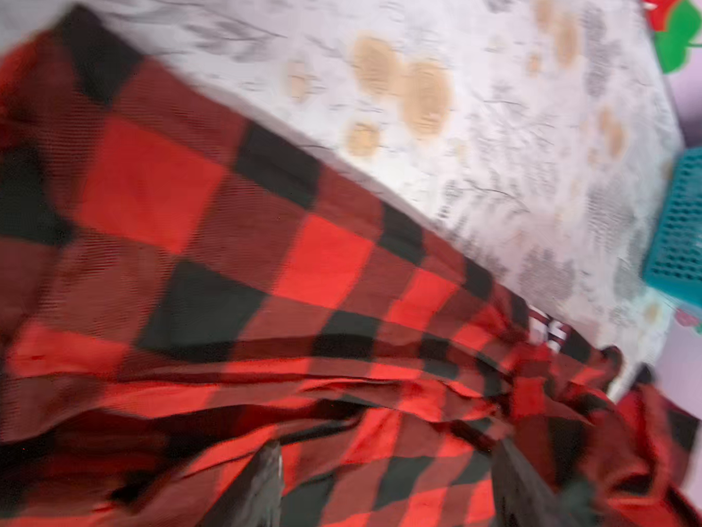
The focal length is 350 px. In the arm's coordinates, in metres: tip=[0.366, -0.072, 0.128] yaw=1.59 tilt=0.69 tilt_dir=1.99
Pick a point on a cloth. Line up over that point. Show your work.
Cloth: pixel (170, 299)
Where the gripper would land: (260, 327)
Error right in the picture: about -0.037 m
Error up in the picture: about 0.021 m
Picture right, in the arm's axes = (cos(yaw), sin(yaw)) = (cos(1.59), sin(1.59)) = (-0.019, 1.000)
Picture up, in the arm's axes = (-sin(yaw), cos(yaw)) = (-1.000, -0.019)
Move = error right * picture right + error up * picture up = -0.037 * (-0.019, 1.000) + 0.021 * (-1.000, -0.019) = (-0.020, -0.037) m
Goal = tip + move = (0.366, -0.072) + (-0.020, -0.037) = (0.346, -0.109) m
Distance to move = sqrt((-0.020)^2 + (-0.037)^2) = 0.042 m
Lined up before the move (within 0.02 m)? 0.042 >= 0.02, so no
